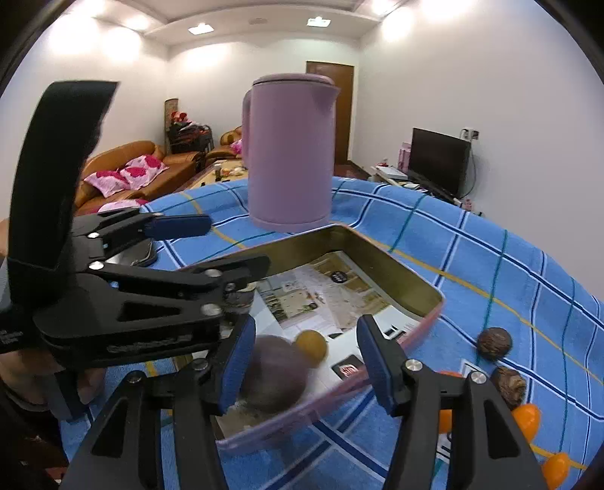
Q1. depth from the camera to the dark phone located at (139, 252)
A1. about 26.2 centimeters

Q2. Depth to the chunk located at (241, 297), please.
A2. about 18.1 centimeters

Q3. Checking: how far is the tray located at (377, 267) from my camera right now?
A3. about 23.3 centimeters

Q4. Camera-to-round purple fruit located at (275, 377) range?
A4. about 11.1 centimeters

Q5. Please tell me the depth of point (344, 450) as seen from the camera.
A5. about 11.0 centimeters

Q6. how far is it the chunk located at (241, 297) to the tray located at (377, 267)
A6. about 13.9 centimeters

